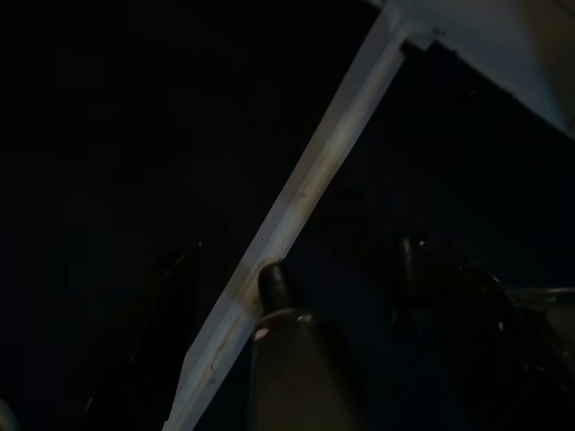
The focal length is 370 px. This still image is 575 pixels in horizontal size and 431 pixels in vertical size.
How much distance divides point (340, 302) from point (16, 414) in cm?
61.7

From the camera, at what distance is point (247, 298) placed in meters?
0.681

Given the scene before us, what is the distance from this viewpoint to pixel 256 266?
677 millimetres

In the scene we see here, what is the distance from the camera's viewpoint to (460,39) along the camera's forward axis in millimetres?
643

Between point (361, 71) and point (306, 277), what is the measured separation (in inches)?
14.96

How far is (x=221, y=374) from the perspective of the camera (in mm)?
697

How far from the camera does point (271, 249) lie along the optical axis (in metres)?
0.678

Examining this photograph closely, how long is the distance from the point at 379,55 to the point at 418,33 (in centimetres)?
7.7

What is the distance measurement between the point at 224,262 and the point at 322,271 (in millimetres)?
181

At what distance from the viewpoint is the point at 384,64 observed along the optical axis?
25.10 inches

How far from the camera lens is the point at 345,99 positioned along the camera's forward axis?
2.103 feet

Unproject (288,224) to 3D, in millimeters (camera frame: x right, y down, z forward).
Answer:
(-4, 17, 675)

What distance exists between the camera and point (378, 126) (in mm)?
661

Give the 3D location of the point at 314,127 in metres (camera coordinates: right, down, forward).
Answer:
(0.042, -0.154, 0.644)

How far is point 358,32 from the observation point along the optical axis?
0.622 metres

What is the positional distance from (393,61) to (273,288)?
44.5 cm

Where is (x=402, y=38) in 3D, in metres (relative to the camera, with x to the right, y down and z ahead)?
(0.192, -0.306, 0.631)

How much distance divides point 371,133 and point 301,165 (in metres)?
0.141
